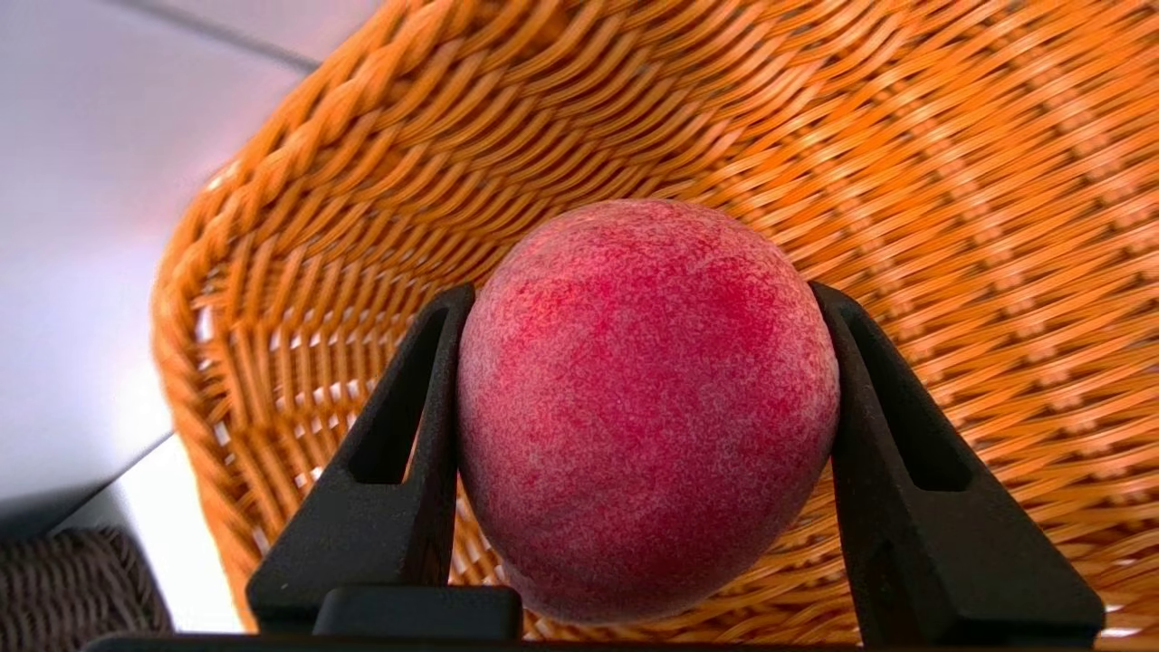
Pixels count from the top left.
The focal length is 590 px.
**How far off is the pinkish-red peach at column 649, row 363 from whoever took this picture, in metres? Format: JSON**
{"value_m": 0.081}

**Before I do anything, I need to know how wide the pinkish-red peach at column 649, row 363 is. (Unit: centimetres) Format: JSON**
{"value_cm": 5.9}

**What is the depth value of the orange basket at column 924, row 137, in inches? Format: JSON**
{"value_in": 5.3}

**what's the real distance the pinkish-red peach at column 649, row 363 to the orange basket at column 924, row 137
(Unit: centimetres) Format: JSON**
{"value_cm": 10.2}

